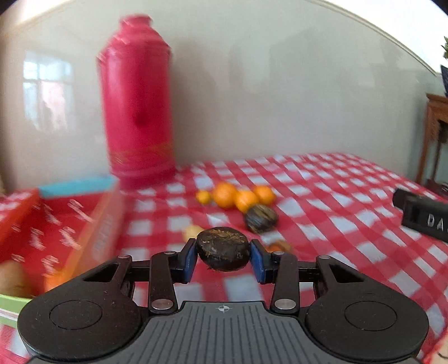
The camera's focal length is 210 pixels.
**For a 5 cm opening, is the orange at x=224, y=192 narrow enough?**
yes

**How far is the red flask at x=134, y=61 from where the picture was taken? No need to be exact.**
27 cm

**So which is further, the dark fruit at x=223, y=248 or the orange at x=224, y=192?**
the orange

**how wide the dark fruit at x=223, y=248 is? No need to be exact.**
3 cm

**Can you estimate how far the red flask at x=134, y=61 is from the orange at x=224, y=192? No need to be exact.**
27 cm

